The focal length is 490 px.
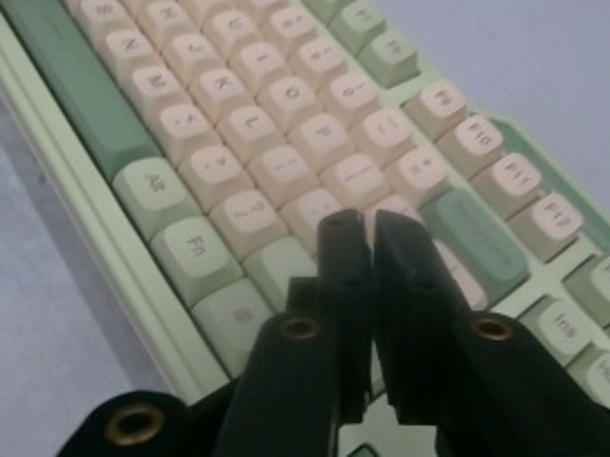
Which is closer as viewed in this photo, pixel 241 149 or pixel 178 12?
pixel 241 149

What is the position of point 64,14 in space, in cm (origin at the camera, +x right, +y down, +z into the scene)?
(-8.2, -7.3, 17.2)

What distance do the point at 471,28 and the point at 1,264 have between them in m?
0.254

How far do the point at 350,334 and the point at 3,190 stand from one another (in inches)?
5.44

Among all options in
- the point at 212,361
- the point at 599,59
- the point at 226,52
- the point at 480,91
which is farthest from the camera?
the point at 599,59

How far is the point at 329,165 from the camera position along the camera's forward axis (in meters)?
0.160

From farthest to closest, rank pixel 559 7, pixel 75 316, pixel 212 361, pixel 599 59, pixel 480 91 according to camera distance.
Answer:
pixel 559 7 > pixel 599 59 > pixel 480 91 > pixel 75 316 > pixel 212 361

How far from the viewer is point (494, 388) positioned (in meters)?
0.060

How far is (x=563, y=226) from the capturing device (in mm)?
152

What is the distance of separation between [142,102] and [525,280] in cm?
13.4

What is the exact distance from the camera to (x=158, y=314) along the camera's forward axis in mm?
130

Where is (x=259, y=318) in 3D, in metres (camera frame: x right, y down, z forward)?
(-0.012, 0.023, 0.127)

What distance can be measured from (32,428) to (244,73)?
126 millimetres

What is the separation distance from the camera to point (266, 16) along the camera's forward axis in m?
0.187

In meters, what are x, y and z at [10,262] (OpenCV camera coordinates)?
(-0.089, 0.010, 0.151)

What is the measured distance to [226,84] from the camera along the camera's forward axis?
6.54 inches

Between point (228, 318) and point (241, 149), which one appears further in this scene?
point (241, 149)

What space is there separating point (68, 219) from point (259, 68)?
8.1 centimetres

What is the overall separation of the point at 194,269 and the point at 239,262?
14 mm

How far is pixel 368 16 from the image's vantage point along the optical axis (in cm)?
18.9

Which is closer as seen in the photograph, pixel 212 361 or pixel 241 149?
pixel 212 361

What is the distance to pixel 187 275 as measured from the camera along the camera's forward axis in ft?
0.426

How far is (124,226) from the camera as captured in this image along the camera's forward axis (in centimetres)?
14.1
